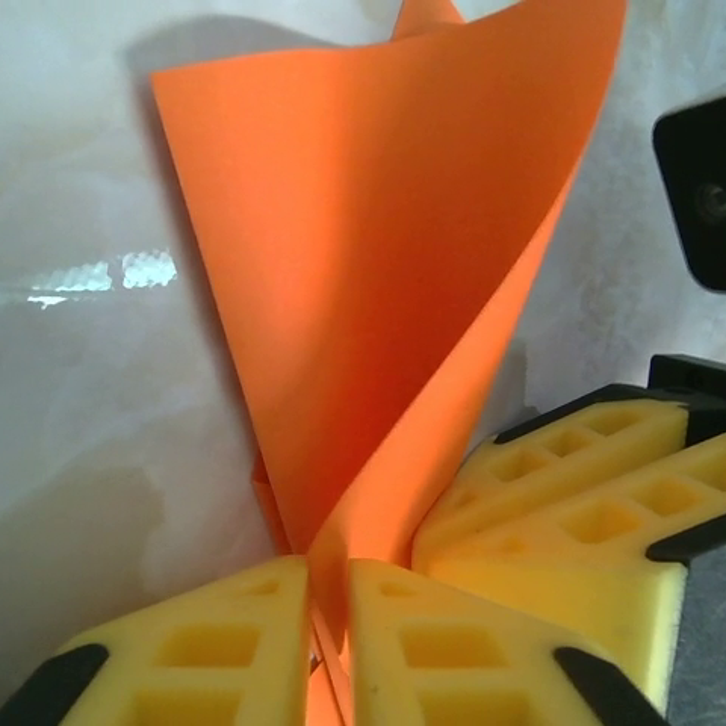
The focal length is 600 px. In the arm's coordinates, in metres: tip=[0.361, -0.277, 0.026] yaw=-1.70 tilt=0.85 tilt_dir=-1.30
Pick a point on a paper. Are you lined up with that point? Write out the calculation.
Paper: pixel (366, 273)
Where the gripper would land, going straight down: (331, 585)
Error right in the picture ≈ 0.010 m
Error up in the picture ≈ 0.049 m
Picture right, in the arm's axes = (cos(yaw), sin(yaw)) = (cos(-1.70), sin(-1.70)) = (-0.129, -0.992)
Picture up, in the arm's axes = (-sin(yaw), cos(yaw)) = (0.992, -0.129)
Move = error right * picture right + error up * picture up = 0.010 * (-0.129, -0.992) + 0.049 * (0.992, -0.129) = (0.047, -0.016) m
Goal = tip + move = (0.361, -0.277) + (0.047, -0.016) = (0.408, -0.293) m
Distance to move = sqrt(0.047^2 + (-0.016)^2) = 0.050 m
Lined up (within 0.02 m)? 0.050 >= 0.02, so no
